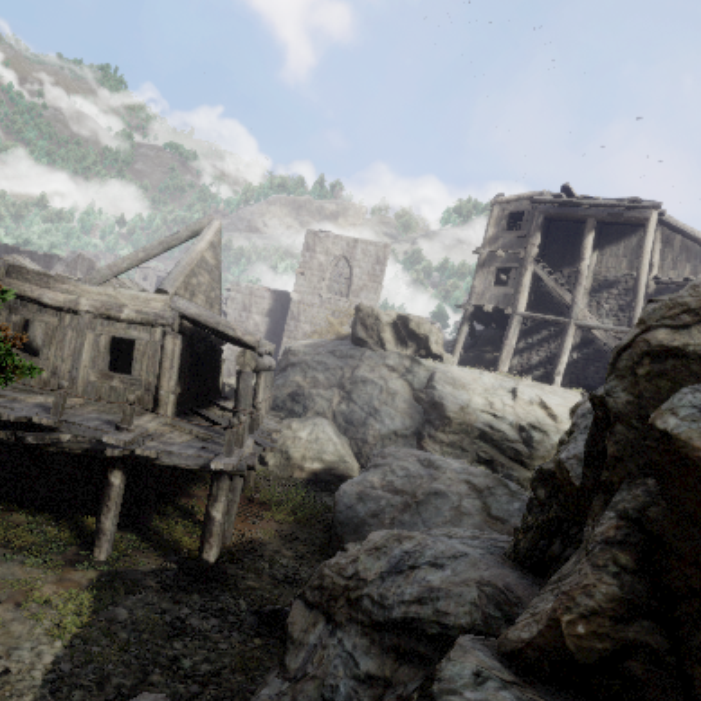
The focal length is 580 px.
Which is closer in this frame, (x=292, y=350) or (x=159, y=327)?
(x=159, y=327)

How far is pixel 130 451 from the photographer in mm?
11097

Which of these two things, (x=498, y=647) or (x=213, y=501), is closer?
(x=498, y=647)

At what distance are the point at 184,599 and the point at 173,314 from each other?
664 cm

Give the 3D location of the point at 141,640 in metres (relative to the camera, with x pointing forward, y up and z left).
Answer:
(8.87, -4.63, 3.36)

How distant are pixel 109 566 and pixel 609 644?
997 cm

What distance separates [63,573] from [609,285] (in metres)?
26.2

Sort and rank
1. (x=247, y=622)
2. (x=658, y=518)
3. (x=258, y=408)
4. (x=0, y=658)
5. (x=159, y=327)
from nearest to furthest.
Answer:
(x=658, y=518), (x=0, y=658), (x=247, y=622), (x=159, y=327), (x=258, y=408)

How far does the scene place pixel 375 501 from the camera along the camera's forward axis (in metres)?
14.8

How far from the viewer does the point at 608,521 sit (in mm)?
4556

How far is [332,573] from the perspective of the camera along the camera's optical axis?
7451 mm

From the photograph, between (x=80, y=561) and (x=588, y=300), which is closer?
(x=80, y=561)

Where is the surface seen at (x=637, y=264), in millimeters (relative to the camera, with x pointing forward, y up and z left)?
(28322, 3965, -12880)

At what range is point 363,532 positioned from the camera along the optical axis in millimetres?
14208

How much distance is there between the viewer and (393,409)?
76.2 ft

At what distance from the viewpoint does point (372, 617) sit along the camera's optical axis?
645cm

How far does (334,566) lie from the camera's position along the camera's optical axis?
7.54m

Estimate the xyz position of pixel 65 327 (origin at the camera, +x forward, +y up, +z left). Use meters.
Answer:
(13.80, 0.58, 7.25)

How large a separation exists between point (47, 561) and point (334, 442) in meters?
12.5

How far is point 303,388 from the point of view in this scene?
86.1 feet

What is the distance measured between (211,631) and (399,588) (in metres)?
4.72

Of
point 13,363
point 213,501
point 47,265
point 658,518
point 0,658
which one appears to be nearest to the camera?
point 658,518

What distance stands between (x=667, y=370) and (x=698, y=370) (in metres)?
0.25
